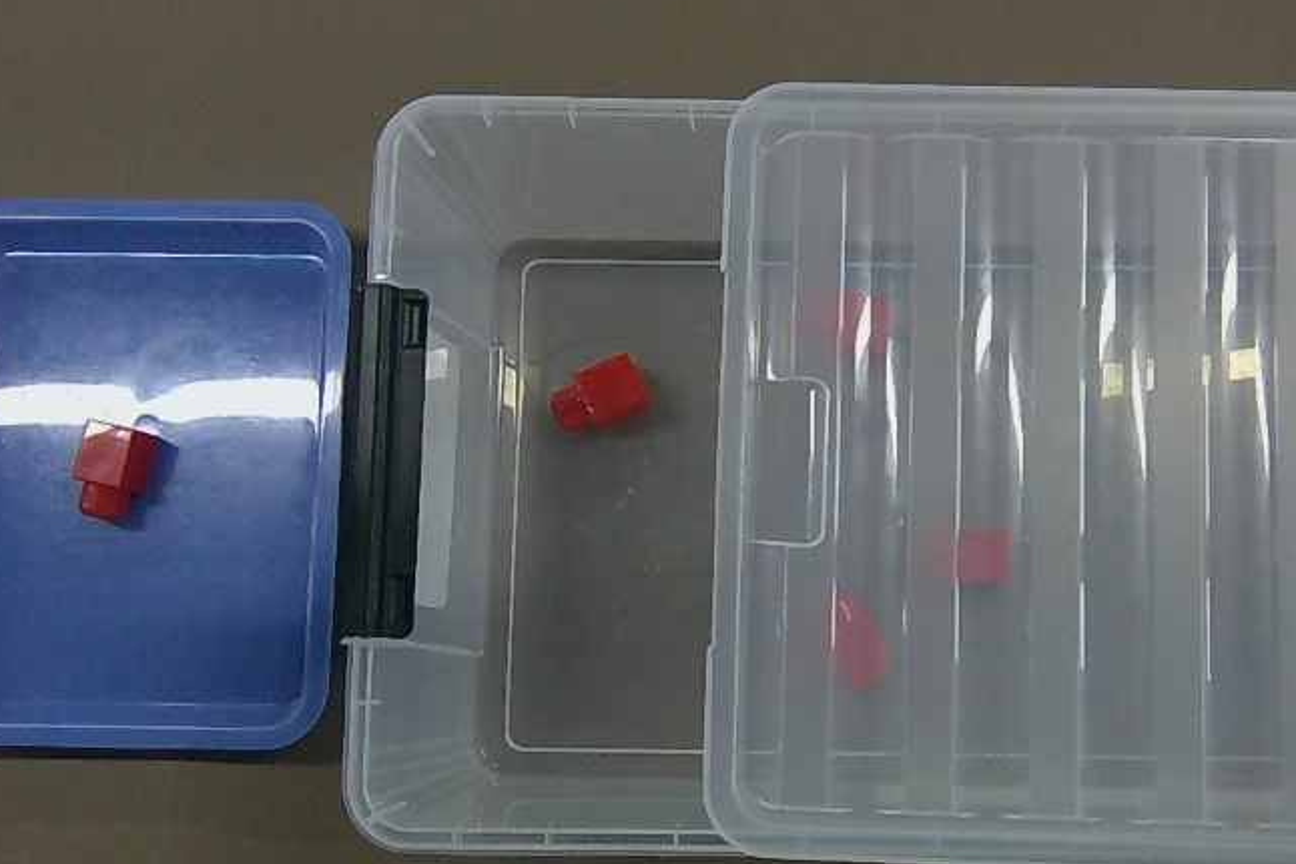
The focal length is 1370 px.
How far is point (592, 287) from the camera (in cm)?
87.6
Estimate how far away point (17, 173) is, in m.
0.88
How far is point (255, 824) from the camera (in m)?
0.84
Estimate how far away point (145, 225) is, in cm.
85.0
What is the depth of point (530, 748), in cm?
84.1
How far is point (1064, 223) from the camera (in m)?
0.69
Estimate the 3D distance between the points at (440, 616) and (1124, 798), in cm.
42.5
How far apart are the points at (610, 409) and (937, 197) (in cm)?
24.8
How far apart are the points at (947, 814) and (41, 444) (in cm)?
60.3
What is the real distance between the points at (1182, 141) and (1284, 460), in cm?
17.0
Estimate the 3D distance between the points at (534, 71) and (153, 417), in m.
0.33
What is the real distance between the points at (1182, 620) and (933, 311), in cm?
19.7
